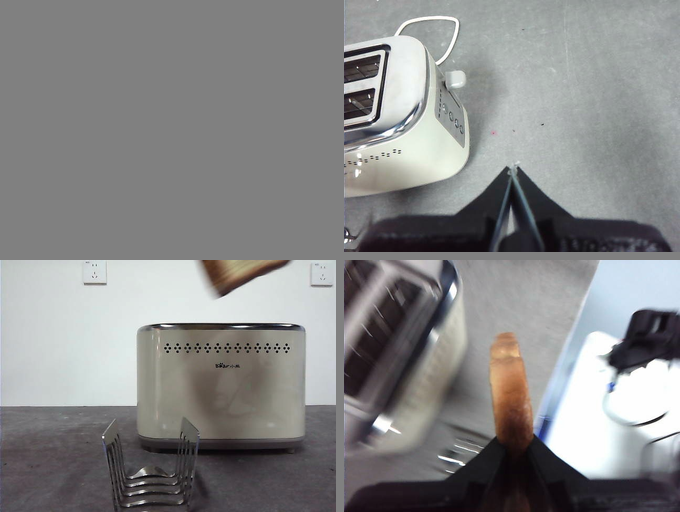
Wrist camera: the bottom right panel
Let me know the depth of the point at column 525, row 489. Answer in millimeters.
108
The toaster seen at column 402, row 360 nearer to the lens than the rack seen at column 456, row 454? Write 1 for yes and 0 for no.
1
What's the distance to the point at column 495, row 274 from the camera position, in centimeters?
49.6
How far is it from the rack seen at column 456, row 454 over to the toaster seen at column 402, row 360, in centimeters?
21.5
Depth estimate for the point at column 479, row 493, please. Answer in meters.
0.072
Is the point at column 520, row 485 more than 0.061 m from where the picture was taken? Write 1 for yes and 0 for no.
1
